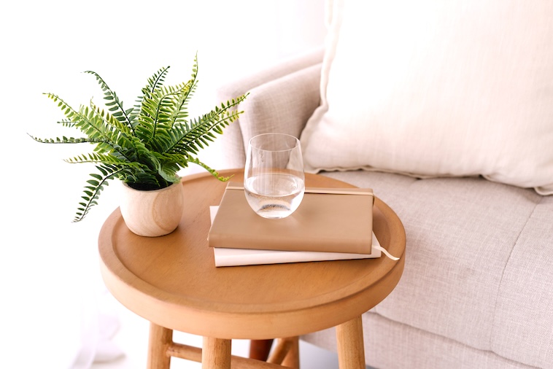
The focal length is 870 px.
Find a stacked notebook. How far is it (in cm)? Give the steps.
Position in the image: (297, 230)
Opposite edges: (209, 235), (371, 224)
Span in the image = √((371 - 209)² + (235 - 224)²) = 162 px
Real span ≈ 21.3 cm
Depth = focal length · real span / span in the image = 870 · 21.3 / 162 = 114.4 cm
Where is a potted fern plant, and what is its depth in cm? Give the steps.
Position in the image: (144, 148)
Opposite edges: (74, 219), (244, 95)
Span in the image = √((244 - 74)² + (219 - 95)²) = 210 px
Real span ≈ 28.2 cm
Depth = focal length · real span / span in the image = 870 · 28.2 / 210 = 116.8 cm
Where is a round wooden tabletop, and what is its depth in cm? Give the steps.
Position in the image: (241, 290)
Opposite edges: (101, 266), (396, 281)
Span in the image = √((396 - 101)² + (281 - 266)²) = 295 px
Real span ≈ 37.5 cm
Depth = focal length · real span / span in the image = 870 · 37.5 / 295 = 110.6 cm
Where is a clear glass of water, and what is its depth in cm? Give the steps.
Position in the image: (274, 175)
Opposite edges: (273, 133), (274, 218)
Span in the image = √((274 - 273)² + (218 - 133)²) = 85 px
Real span ≈ 11.1 cm
Depth = focal length · real span / span in the image = 870 · 11.1 / 85 = 113.6 cm
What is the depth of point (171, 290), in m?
1.089
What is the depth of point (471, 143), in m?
1.507
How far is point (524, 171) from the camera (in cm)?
149.3
